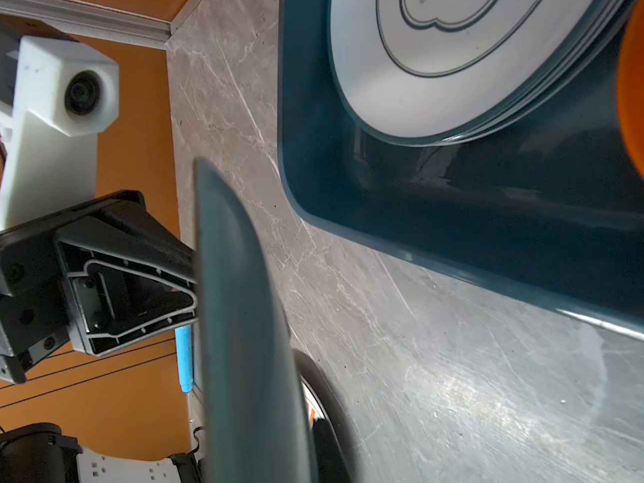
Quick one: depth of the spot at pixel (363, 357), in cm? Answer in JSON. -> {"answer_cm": 32}
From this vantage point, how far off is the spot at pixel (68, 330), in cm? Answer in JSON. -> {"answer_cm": 16}
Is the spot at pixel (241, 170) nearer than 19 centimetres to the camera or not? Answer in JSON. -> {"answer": false}
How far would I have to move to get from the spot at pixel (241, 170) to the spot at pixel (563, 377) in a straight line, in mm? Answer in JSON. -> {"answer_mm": 407}
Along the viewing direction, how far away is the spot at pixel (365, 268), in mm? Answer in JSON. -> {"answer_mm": 309}
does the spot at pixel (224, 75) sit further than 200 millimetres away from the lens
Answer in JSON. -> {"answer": true}
